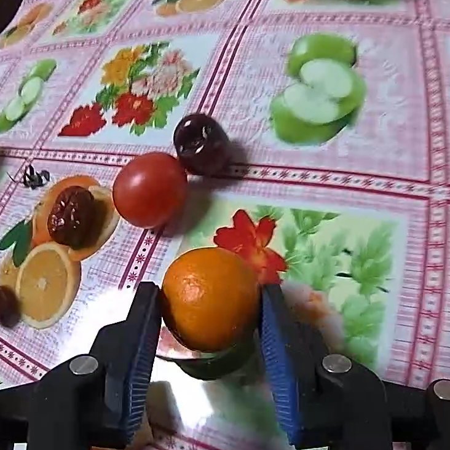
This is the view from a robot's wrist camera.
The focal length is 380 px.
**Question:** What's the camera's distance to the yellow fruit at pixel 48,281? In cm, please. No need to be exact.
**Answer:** Maybe 18 cm.

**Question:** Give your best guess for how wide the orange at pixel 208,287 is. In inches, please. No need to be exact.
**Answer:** Probably around 1 in.

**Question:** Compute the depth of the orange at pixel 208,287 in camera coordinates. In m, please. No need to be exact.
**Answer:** Approximately 0.11 m.

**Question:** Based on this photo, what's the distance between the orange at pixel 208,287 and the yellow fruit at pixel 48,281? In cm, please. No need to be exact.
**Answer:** Best guess: 11 cm.

